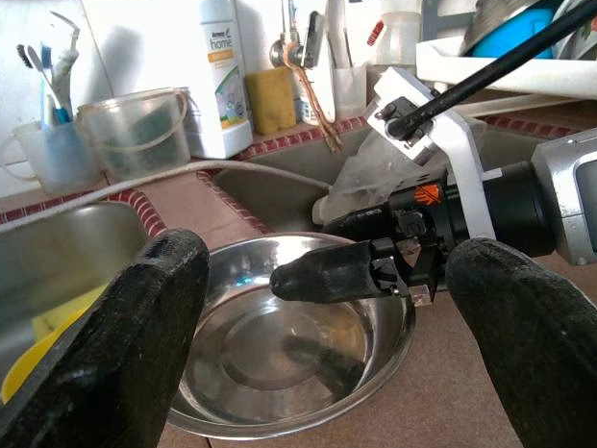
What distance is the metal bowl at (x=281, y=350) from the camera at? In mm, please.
about 209 millimeters
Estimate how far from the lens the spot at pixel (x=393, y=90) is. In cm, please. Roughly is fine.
about 18 centimeters
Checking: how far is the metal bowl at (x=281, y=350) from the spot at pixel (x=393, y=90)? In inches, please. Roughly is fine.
about 6 inches
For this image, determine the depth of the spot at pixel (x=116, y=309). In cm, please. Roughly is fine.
about 6 centimeters
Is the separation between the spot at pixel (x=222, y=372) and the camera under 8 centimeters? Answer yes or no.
no
